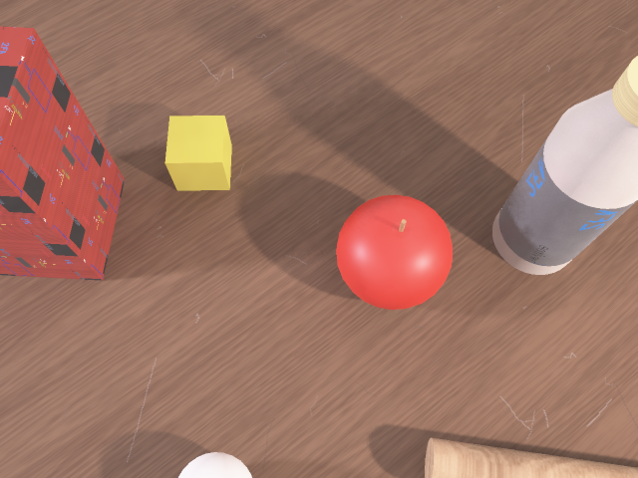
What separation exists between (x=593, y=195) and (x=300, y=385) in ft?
0.598

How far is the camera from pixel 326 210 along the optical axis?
37.3 cm

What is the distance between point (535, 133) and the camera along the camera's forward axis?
39.8cm

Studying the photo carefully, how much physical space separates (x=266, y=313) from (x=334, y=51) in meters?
0.205

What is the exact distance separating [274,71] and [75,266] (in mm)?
195

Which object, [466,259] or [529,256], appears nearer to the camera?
[529,256]

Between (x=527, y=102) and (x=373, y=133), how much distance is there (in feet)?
0.374

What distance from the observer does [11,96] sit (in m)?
0.242

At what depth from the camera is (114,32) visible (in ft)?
1.417

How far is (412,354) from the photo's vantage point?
33.6cm

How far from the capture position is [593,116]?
0.829ft

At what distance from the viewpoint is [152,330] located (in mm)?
340

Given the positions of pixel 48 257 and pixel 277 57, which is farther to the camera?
pixel 277 57

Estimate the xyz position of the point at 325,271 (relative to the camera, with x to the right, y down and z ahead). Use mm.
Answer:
(4, 20, 356)

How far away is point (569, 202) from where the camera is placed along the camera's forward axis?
279mm

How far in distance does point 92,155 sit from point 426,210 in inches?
7.45

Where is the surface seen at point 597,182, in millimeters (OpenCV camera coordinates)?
(125, -25, 259)

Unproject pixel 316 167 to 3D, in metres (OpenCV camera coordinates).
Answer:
(-0.002, -0.048, 0.386)

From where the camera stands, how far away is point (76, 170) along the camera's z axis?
1.007ft

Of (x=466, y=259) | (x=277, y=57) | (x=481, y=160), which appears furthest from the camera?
(x=277, y=57)

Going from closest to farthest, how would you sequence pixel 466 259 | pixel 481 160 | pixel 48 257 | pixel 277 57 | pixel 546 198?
pixel 546 198
pixel 48 257
pixel 466 259
pixel 481 160
pixel 277 57

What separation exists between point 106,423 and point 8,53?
19.6cm
